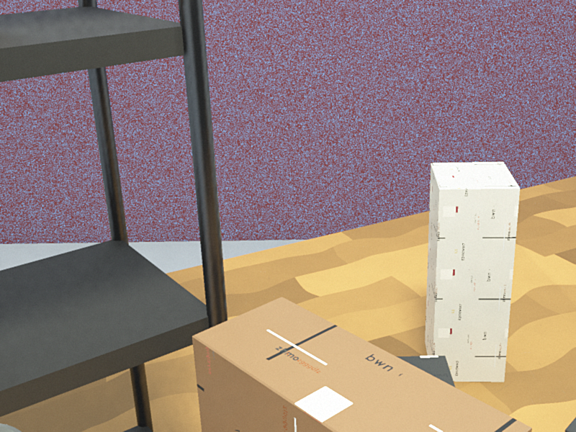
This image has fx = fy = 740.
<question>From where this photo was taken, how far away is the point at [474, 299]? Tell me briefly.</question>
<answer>69 centimeters or so.</answer>
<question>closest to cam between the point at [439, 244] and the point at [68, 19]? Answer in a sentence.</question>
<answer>The point at [68, 19] is nearer the lens.</answer>
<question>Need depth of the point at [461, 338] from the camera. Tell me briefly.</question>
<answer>Depth: 71 centimeters.</answer>
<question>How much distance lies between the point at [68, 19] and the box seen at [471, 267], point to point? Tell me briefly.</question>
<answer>Straight line: 41 centimeters.</answer>
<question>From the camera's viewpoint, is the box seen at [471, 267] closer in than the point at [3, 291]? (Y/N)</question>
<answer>N.</answer>
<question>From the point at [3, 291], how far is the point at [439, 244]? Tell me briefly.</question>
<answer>approx 37 centimeters</answer>
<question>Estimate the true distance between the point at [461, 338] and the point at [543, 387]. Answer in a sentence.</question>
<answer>That's roughly 9 centimeters.</answer>
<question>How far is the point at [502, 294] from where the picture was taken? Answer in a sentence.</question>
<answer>I'd say 68 centimeters.</answer>
